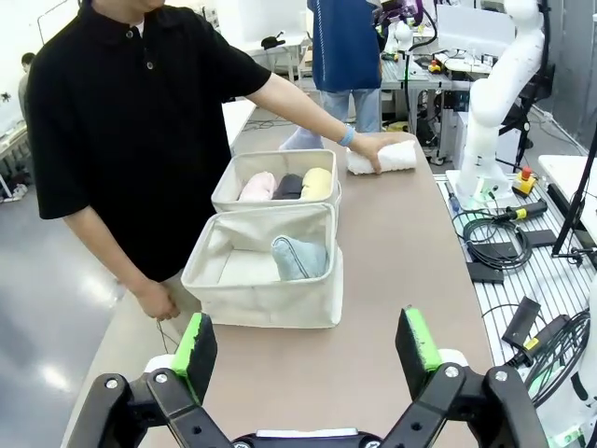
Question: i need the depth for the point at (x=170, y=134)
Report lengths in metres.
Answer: 0.652 meters

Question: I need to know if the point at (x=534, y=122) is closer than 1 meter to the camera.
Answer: Nope

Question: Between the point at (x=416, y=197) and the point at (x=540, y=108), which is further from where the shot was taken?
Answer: The point at (x=540, y=108)

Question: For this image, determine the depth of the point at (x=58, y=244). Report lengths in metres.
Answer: 2.484 meters

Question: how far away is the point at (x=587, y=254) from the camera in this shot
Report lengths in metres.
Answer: 0.738 meters

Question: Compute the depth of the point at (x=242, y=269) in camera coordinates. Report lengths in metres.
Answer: 0.755 meters

